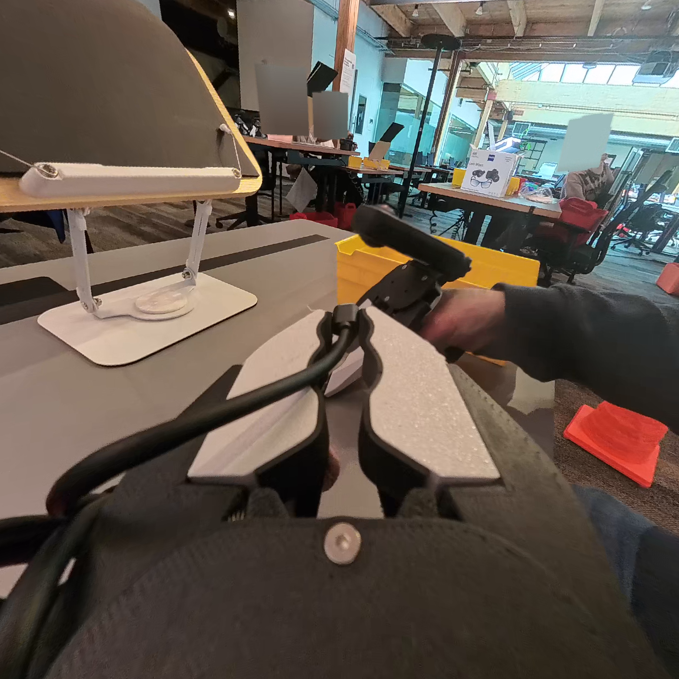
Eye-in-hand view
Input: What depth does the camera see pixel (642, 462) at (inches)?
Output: approx. 44.9 inches
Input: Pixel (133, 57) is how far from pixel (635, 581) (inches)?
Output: approx. 27.8 inches
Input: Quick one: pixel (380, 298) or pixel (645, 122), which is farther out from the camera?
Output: pixel (645, 122)
